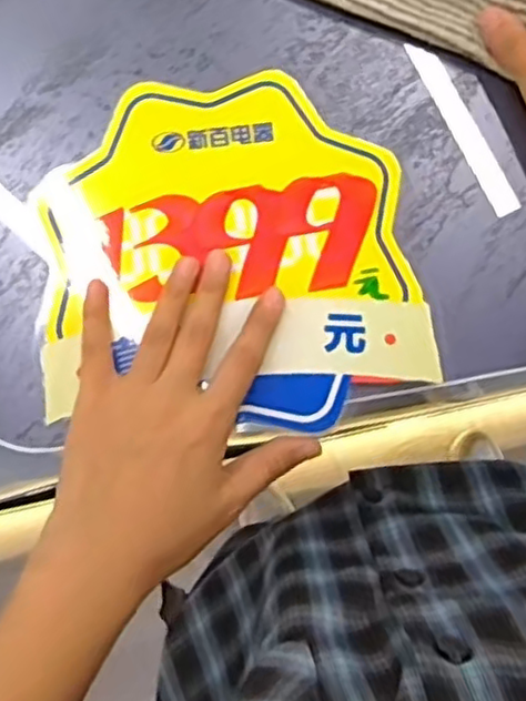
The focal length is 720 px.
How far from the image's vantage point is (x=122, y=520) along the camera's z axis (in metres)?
0.329

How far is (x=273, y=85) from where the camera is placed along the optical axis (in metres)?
0.388

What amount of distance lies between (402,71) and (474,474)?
0.252 meters

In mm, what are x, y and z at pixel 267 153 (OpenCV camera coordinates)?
(3, -109, 388)

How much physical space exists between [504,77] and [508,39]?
0.82 inches

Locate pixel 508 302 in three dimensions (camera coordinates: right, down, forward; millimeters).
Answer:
(129, -27, 390)

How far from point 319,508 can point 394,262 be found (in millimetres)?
167

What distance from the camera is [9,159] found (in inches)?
15.18

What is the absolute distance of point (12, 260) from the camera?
383 millimetres

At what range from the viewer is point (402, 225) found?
392 millimetres

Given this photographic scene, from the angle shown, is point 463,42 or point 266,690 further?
point 463,42

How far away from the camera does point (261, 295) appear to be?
0.379 meters

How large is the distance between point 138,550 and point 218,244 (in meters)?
0.157

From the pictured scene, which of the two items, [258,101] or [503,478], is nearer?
[258,101]

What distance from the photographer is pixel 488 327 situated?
38.8cm

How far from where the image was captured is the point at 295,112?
1.276 ft

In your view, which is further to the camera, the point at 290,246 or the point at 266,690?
the point at 290,246

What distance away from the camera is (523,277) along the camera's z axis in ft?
1.289

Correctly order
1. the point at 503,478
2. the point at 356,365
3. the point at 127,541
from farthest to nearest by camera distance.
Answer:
1. the point at 503,478
2. the point at 356,365
3. the point at 127,541

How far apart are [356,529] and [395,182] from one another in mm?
198

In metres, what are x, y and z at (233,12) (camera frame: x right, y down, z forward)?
(-0.017, -0.196, 0.400)

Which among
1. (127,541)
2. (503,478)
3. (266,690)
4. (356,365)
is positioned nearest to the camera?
(266,690)

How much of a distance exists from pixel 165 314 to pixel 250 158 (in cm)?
9.9
